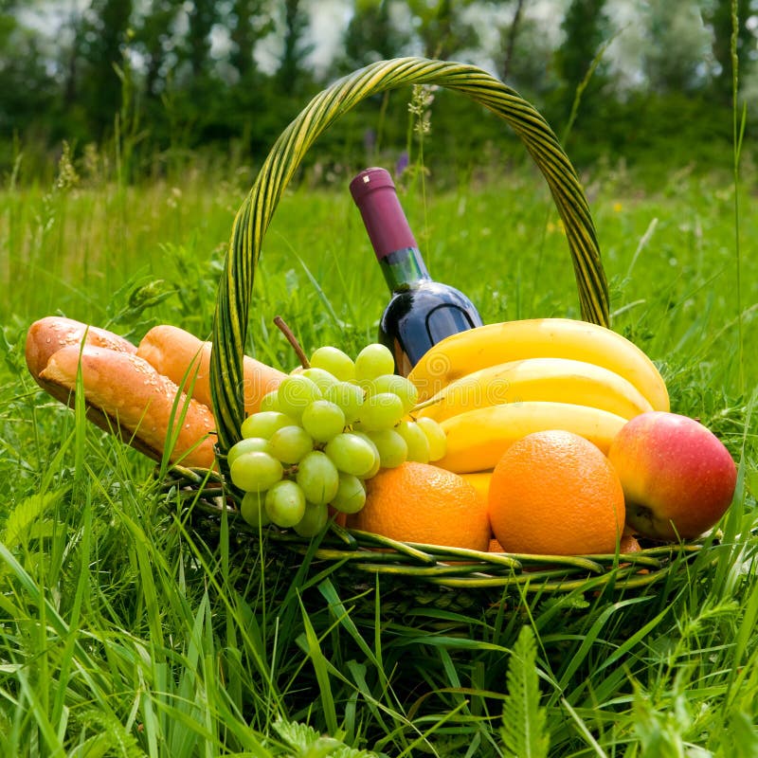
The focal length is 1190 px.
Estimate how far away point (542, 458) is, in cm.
69.9
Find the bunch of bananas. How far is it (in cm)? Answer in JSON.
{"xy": [532, 387], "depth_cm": 79.0}
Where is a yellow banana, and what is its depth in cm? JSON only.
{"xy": [537, 347], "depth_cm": 82.4}
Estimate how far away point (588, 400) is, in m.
0.790
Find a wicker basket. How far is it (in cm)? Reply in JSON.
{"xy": [234, 334], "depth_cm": 68.2}
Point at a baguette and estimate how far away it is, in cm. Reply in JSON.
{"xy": [134, 403], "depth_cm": 78.3}
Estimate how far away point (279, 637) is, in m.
0.689
